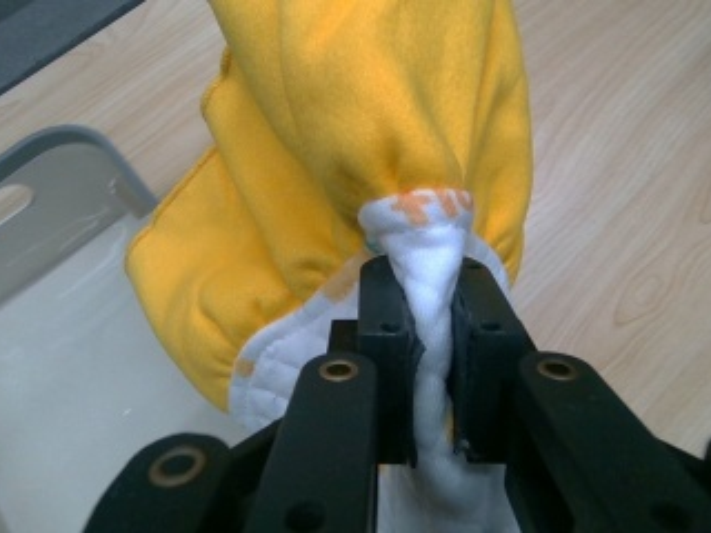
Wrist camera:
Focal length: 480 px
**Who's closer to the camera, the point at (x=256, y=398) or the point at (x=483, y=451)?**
the point at (x=483, y=451)

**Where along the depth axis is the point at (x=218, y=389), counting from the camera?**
approx. 16.5 cm

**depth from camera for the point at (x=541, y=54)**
approx. 37.4 cm

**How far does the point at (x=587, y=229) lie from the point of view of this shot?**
approx. 31.8 cm

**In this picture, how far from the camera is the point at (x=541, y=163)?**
approx. 33.9 cm

